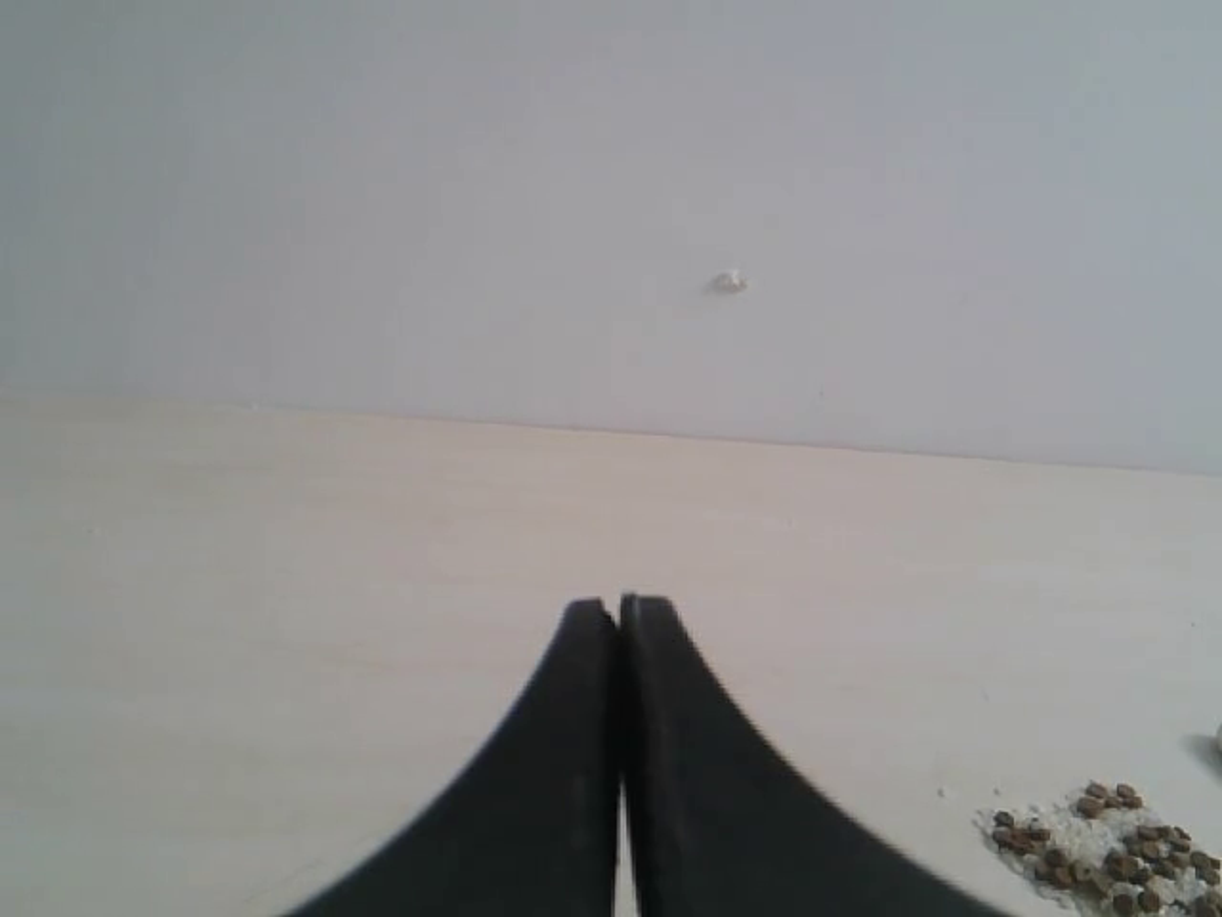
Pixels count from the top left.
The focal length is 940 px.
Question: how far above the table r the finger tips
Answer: 20.3 centimeters

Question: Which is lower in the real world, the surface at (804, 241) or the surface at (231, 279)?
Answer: The surface at (231, 279)

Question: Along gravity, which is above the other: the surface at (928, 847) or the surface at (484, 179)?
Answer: The surface at (484, 179)

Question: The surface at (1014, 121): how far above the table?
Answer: 24.1 centimeters

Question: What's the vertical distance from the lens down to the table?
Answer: 27.8 centimeters

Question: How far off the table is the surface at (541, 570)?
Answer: 0.0 centimeters

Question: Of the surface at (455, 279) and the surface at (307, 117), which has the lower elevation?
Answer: The surface at (455, 279)

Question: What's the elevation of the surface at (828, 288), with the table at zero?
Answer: 12.0 centimeters

